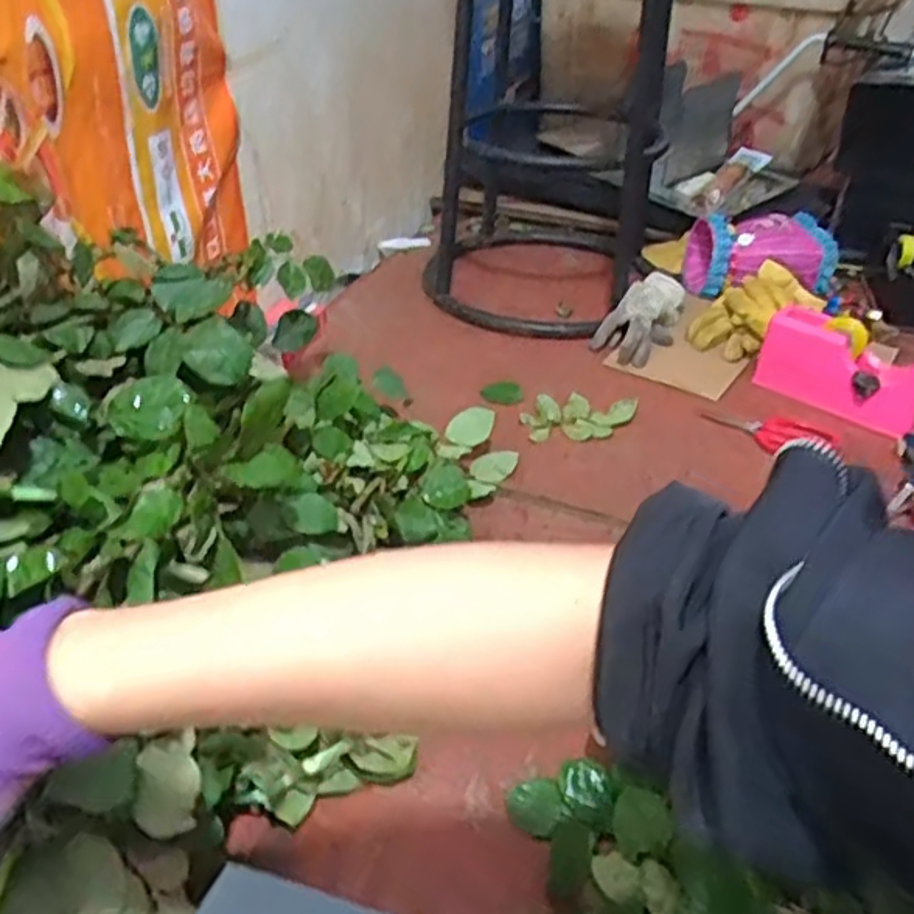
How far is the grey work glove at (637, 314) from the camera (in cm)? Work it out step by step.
Opposite edges: (681, 284), (618, 362)
Physical size ~ 13.9 cm
Size in pixels = sqrt((681 - 618)**2 + (362 - 284)**2) = 100 px
Focal length ~ 870 px
Distance from the camera = focal length * physical size / size in pixels = 870 * 13.9 / 100 = 120.9 cm
